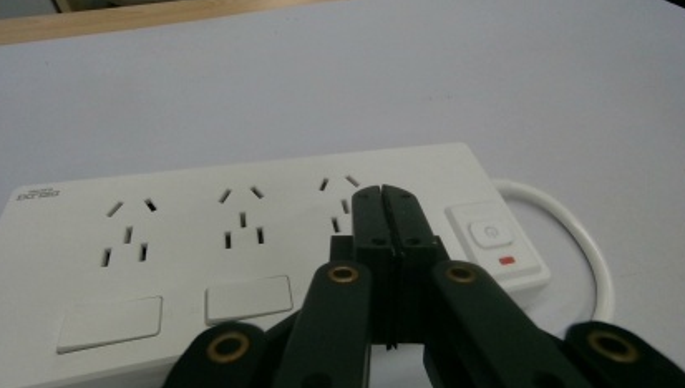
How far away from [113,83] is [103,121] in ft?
0.134

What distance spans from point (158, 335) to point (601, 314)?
17.8 cm

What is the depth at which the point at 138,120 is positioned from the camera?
222 millimetres

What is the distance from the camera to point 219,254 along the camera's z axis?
0.453 feet

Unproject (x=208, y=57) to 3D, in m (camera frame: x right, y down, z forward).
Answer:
(-0.102, -0.104, 0.274)

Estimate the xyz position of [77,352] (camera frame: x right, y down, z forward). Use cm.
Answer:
(-8.3, 5.0, 11.2)

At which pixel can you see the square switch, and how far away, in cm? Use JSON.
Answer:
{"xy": [491, 237], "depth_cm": 15.4}

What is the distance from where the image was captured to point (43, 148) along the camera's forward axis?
20.0cm

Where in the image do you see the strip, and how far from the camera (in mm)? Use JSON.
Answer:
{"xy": [160, 246], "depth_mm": 138}

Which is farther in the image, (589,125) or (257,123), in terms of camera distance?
(589,125)

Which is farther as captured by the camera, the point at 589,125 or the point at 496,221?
the point at 589,125

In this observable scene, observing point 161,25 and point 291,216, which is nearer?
point 291,216

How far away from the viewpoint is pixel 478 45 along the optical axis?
32.5 cm

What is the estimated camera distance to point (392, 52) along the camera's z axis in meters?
0.304

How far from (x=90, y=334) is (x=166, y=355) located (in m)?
0.026

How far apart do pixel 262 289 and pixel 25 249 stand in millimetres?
90

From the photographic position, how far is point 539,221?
194mm

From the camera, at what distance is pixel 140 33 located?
0.289 metres

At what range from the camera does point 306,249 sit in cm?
14.3
